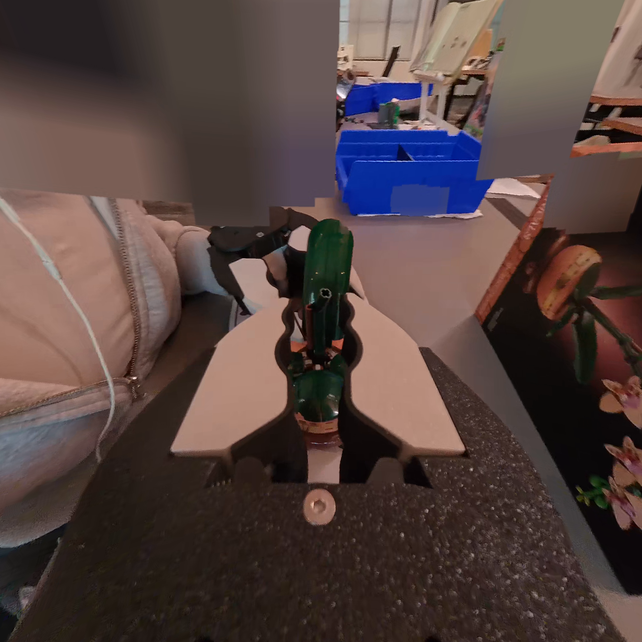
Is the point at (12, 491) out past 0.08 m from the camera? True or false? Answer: True
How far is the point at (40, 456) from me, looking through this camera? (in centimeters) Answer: 18.5 cm
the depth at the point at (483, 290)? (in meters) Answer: 0.387 m
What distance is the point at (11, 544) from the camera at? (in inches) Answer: 8.7 in
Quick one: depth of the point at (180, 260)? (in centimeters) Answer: 33.5 cm
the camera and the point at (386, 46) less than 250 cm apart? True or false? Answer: False
